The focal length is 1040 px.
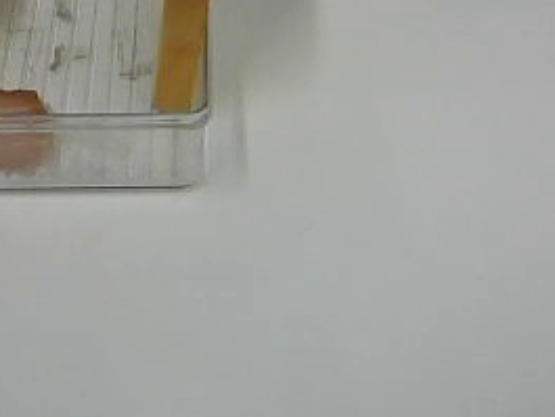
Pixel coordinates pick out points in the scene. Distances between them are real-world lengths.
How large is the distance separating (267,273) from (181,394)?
70mm

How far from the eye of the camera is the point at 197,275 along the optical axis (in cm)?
44.1

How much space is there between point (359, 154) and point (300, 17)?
104 millimetres

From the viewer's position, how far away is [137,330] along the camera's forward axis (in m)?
0.42

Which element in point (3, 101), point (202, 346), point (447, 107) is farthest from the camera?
point (447, 107)

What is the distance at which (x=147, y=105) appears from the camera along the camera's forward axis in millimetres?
511

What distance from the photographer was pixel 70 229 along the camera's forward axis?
17.93 inches

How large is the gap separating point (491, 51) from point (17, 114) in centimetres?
24.4

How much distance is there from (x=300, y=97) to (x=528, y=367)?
17.7cm

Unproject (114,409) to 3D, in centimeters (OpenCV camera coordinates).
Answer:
(-6.2, 7.7, 39.5)

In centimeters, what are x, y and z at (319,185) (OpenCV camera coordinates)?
(1.9, -1.0, 47.8)

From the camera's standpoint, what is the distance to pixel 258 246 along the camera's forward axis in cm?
45.3

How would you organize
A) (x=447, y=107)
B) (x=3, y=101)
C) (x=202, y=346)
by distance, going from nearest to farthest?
(x=202, y=346) < (x=3, y=101) < (x=447, y=107)

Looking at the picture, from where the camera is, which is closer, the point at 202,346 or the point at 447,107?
the point at 202,346

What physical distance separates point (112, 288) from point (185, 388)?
5.9 cm

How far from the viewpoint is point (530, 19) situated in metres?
0.56

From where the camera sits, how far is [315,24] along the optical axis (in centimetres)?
55.5

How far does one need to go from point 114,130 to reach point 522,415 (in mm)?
202

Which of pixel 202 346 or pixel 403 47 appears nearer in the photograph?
pixel 202 346

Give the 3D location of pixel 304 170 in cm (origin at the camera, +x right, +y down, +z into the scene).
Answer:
(1.2, -1.7, 48.4)

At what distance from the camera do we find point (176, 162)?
463mm

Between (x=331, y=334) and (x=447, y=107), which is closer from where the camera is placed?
(x=331, y=334)

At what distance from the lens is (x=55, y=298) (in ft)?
1.41
